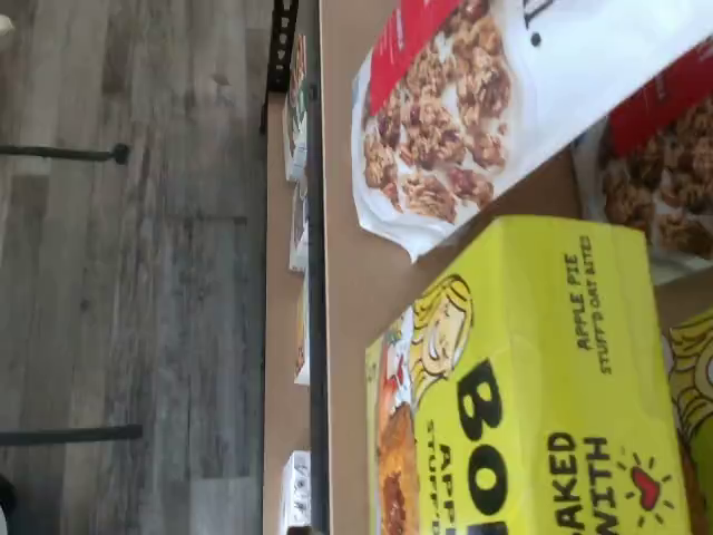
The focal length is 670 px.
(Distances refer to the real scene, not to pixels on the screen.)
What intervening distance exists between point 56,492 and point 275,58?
2.364 ft

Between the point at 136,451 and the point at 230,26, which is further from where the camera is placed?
the point at 230,26

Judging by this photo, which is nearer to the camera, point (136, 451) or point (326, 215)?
point (326, 215)

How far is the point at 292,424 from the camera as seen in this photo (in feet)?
3.142

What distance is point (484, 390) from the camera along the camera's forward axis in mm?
189

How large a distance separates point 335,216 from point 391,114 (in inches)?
2.74

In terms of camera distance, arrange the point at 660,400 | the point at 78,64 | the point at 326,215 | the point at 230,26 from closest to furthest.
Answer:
1. the point at 660,400
2. the point at 326,215
3. the point at 78,64
4. the point at 230,26

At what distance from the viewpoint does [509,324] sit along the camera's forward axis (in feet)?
0.599

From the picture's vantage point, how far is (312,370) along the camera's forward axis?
1.226 ft

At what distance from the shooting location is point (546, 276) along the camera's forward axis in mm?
188

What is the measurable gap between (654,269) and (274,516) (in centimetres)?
69.6

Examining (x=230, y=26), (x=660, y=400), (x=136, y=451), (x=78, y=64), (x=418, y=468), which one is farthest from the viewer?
(x=230, y=26)

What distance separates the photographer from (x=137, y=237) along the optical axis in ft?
3.584

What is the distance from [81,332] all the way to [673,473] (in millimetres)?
988

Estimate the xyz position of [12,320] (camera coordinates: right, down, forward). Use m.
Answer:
(-0.526, 0.060, 1.007)

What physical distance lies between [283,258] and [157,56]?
0.485 meters

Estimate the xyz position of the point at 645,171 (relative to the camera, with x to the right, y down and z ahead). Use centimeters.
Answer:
(13.6, -5.3, 32.9)

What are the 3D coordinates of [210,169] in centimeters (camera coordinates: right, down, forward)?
(-27.0, -19.0, 116.3)

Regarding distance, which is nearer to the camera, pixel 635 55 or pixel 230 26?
pixel 635 55

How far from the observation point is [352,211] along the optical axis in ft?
1.178

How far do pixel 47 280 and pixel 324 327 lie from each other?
2.760 ft

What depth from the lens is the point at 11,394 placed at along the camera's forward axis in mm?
969

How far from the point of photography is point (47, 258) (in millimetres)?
1052
